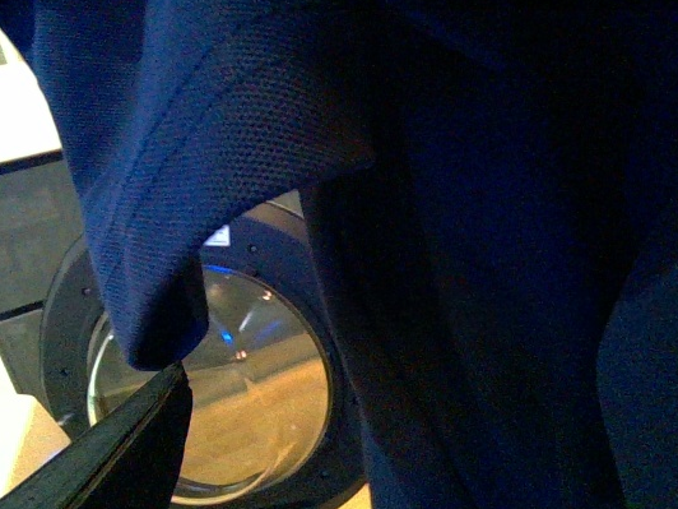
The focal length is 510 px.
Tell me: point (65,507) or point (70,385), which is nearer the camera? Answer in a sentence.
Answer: In the depth comparison of point (65,507) and point (70,385), the closer one is point (65,507).
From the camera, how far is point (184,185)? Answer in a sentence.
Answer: Point (184,185) appears at a camera distance of 7 centimetres.
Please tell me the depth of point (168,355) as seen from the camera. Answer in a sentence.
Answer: The camera sees point (168,355) at a depth of 9 centimetres.
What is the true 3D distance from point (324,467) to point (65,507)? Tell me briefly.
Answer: Straight-line distance, point (324,467) to point (65,507): 60 centimetres.
